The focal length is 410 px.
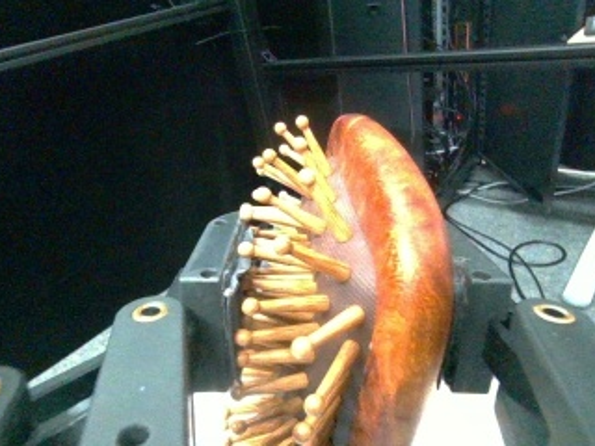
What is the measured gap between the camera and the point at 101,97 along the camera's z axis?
1019 mm

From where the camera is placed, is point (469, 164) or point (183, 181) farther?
point (469, 164)

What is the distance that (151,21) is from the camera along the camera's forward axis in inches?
40.42

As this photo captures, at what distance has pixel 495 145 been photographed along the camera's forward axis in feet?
5.733

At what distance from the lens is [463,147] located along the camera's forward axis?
5.686ft

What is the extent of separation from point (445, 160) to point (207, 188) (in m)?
0.938

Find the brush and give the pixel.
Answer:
(357, 307)

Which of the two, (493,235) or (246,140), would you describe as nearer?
(246,140)

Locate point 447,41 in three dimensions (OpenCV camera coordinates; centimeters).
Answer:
(59.2, -71.9, 161.1)

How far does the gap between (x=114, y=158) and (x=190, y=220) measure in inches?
13.10

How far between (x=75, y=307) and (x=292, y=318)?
3.989 feet

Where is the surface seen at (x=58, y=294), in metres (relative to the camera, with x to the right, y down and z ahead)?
(-0.646, 0.194, 1.069)

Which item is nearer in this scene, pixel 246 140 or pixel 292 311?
pixel 292 311

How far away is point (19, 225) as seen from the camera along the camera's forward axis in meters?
0.957

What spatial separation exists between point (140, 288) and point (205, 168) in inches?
17.33

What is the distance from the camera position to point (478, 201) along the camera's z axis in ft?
5.804

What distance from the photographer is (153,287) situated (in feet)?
4.252

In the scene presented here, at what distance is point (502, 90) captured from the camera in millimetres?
1577
